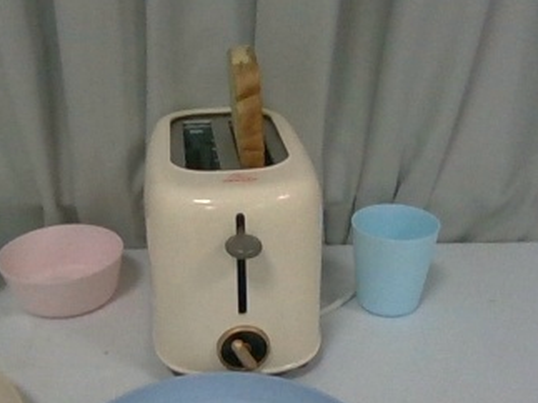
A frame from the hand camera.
If both were equally far from the lens, would the cream toaster block less of the view behind it than the light-blue cup?
A) yes
B) no
-> B)
From the camera's spot, on which side of the light-blue cup should I tell someone to look for the cream toaster, left or right?
A) left
B) right
-> A)
Seen from the camera, in which direction would pushing the light-blue cup sideways first bring it nearer to the cream toaster: right or left?
A) left
B) right
-> A)
In the sentence 'the cream toaster is ___ than the light-blue cup', which word makes the sentence false, bigger or smaller?
A) bigger
B) smaller
-> B)
